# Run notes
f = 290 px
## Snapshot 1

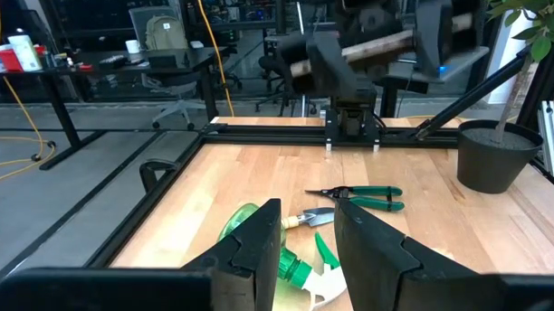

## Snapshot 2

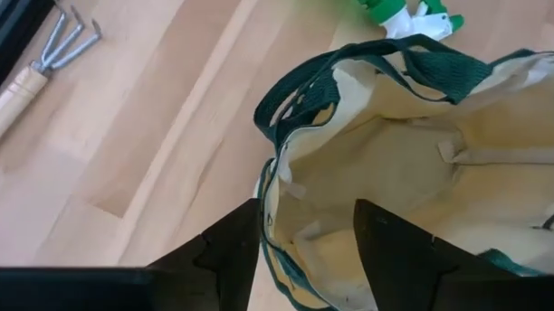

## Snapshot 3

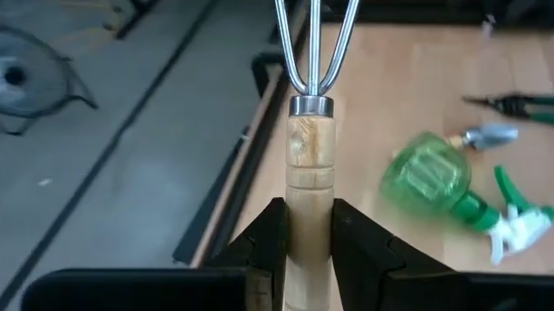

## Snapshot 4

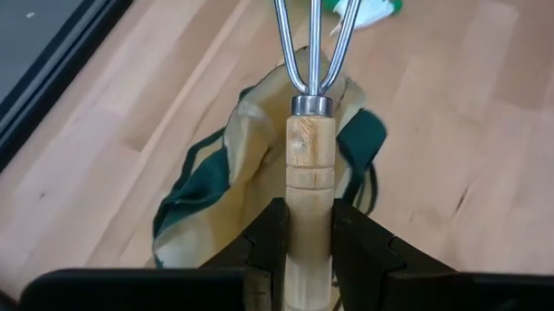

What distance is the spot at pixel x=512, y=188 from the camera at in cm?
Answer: 28 cm
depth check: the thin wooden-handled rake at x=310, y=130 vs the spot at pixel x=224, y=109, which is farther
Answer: the spot at pixel x=224, y=109
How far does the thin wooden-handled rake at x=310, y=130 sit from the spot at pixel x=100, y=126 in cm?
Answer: 35 cm
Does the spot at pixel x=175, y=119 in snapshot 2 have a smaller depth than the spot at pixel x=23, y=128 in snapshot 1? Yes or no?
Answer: yes
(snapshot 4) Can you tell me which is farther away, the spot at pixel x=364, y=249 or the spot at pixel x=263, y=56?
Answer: the spot at pixel x=263, y=56
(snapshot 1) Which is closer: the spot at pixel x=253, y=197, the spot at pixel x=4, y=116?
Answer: the spot at pixel x=253, y=197
